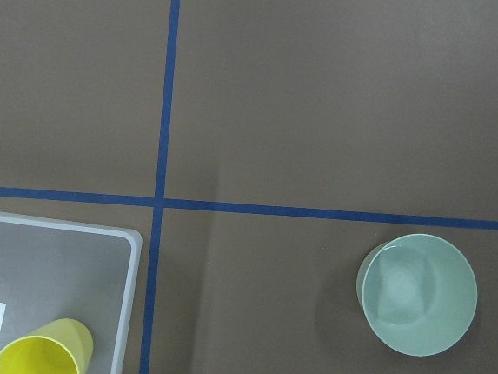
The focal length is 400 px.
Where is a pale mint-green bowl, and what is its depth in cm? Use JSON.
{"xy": [416, 287], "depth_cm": 44.6}
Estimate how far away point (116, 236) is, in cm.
43.3
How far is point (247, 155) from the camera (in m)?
0.446
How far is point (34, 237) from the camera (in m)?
0.429
